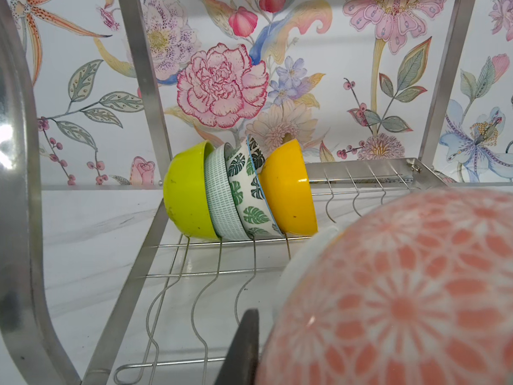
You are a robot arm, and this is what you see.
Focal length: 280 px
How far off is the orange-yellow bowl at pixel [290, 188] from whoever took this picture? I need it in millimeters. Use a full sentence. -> In camera coordinates, the orange-yellow bowl at pixel [290, 188] has a depth of 296 mm.
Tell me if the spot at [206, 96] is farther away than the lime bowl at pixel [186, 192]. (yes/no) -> Yes
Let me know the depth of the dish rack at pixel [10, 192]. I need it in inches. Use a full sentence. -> Looking through the camera, the dish rack at pixel [10, 192] is about 6.1 in away.
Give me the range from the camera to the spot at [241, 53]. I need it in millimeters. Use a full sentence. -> The spot at [241, 53] appears at a camera distance of 449 mm.
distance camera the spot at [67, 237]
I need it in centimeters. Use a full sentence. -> From the lens, the spot at [67, 237] is about 42.9 cm away.
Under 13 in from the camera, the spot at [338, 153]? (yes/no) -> No
